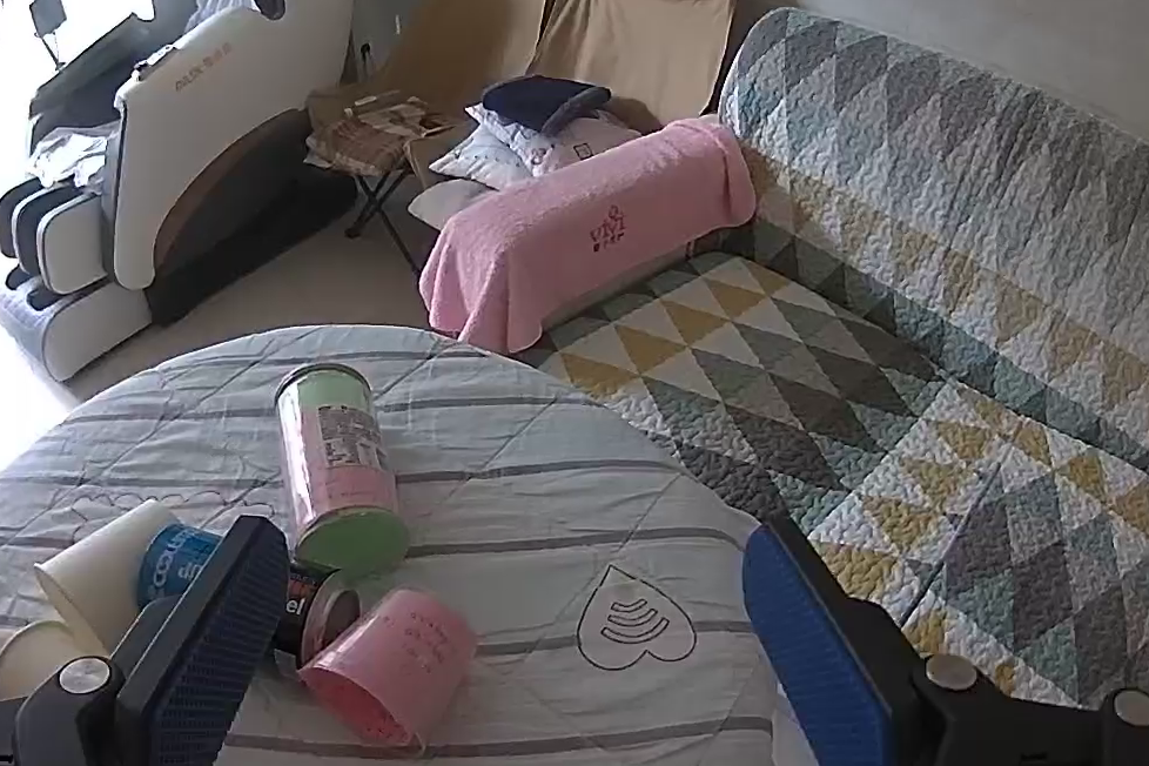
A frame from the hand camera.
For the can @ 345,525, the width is 6 centimetres.
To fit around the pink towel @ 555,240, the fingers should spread 19 centimetres.
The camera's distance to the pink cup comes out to 29 centimetres.
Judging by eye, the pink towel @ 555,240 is 104 centimetres from the camera.
